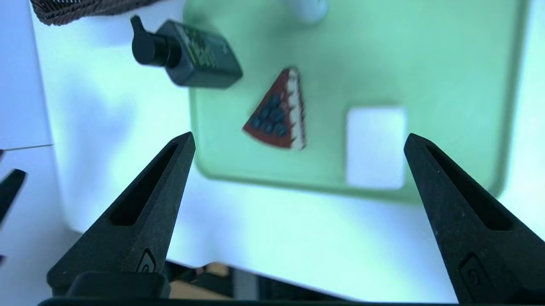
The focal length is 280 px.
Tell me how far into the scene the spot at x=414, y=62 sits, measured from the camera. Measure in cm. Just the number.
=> 28.0
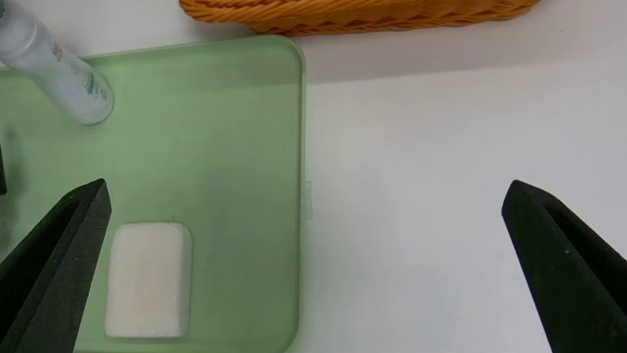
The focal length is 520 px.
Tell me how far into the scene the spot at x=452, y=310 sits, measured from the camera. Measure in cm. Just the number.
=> 35.6
